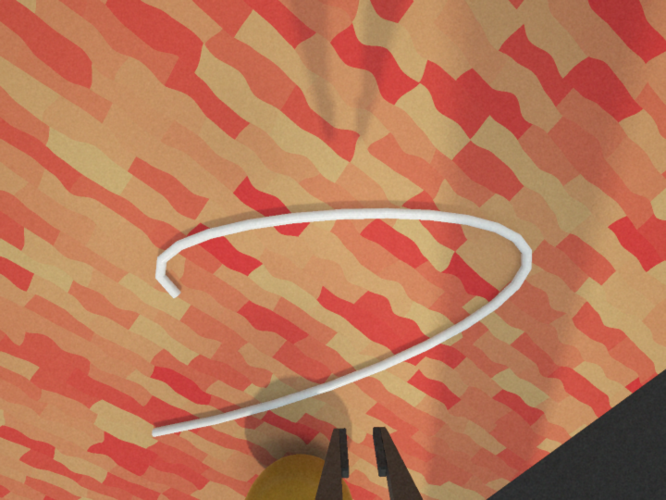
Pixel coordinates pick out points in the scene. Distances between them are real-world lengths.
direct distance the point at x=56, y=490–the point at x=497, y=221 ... 32.7 cm
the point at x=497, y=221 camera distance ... 17.8 cm
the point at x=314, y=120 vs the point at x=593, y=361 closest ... The point at x=314, y=120
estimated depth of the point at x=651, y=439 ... 45.4 cm
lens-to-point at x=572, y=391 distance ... 22.1 cm
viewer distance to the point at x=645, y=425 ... 46.7 cm
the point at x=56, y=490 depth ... 24.3 cm
